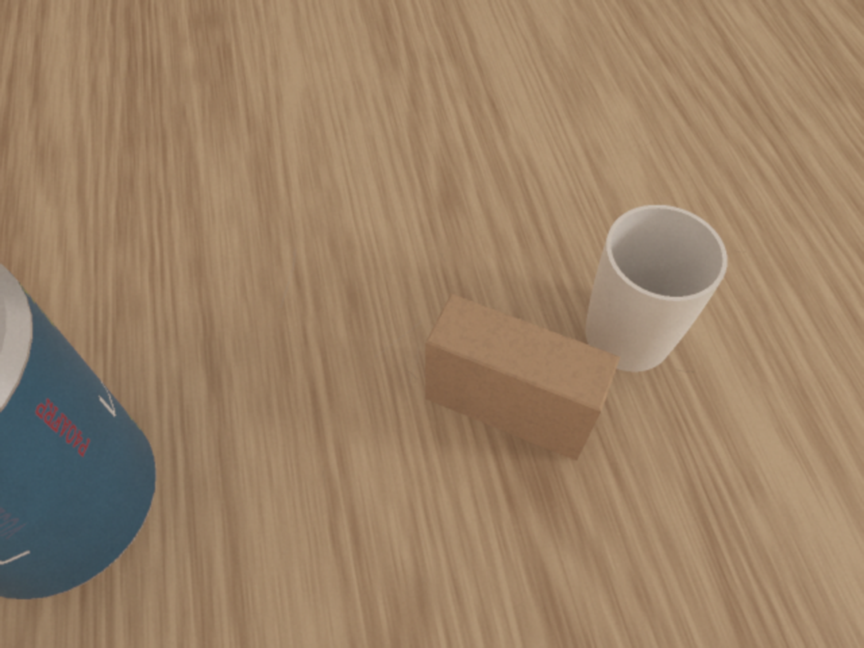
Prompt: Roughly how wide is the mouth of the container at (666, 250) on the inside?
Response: Roughly 0.039 m

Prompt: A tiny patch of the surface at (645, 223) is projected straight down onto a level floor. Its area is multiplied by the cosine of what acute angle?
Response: Roughly 89 degrees

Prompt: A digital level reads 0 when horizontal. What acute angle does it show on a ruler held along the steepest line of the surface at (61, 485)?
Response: Roughly 90 degrees

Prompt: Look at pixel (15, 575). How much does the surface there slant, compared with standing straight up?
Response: Roughly 0 degrees

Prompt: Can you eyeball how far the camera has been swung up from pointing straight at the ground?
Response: Roughly 31 degrees

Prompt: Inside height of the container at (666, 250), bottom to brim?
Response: Roughly 0.052 m

